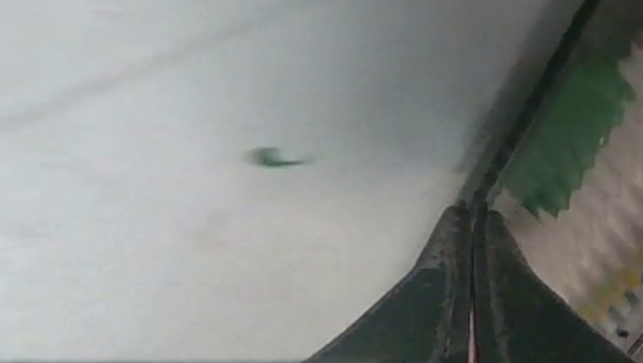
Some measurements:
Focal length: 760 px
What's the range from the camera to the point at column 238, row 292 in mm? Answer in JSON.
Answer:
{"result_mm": 159}
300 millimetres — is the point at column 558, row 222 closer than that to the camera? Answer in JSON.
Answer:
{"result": true}
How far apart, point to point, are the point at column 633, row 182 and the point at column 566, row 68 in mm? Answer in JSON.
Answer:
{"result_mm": 26}
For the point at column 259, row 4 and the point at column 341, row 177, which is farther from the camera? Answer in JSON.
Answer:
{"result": "point at column 341, row 177"}
